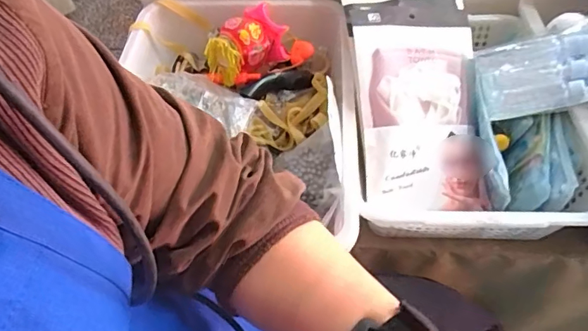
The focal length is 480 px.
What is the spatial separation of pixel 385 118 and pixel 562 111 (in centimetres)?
21.6

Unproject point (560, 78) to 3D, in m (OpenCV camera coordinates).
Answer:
(0.332, -0.111, 0.627)

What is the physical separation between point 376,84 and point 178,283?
39.9 centimetres

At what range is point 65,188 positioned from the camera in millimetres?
198

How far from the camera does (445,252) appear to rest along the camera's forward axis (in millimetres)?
667

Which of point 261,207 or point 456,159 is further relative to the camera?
point 456,159

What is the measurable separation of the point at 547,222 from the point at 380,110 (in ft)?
0.723

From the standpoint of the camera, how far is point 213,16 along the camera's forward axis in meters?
0.797

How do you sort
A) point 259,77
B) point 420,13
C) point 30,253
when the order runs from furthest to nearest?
1. point 259,77
2. point 420,13
3. point 30,253

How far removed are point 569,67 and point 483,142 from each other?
0.472 ft

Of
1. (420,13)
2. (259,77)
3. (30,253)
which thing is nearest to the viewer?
(30,253)

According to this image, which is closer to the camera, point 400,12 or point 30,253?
point 30,253

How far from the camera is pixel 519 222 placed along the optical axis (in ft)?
1.813

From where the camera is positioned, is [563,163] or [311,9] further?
[311,9]

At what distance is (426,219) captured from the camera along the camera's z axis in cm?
55.8

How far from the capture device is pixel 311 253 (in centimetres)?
29.9

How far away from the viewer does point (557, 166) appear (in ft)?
2.014

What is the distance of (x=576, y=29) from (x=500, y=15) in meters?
0.145

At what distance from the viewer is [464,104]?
639 millimetres

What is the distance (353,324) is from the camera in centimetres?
27.8

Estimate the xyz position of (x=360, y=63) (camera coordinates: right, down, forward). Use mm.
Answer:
(85, -134, 626)

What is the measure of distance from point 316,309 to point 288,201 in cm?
6.6

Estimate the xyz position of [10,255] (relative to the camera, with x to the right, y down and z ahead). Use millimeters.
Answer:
(-101, 32, 163)
